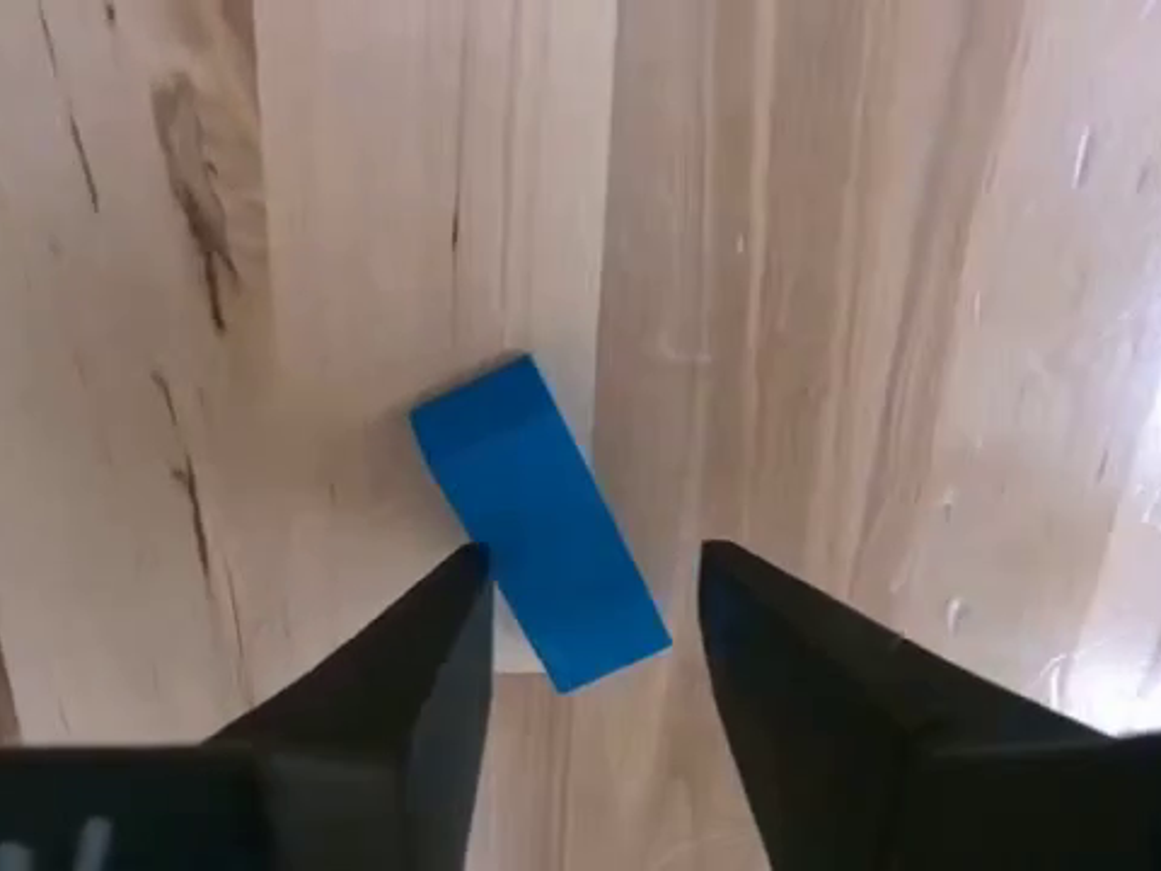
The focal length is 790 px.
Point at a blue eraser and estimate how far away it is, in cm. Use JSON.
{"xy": [504, 458], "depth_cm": 10.2}
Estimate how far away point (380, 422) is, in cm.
11.1
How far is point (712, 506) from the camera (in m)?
0.121
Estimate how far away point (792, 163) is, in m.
0.105
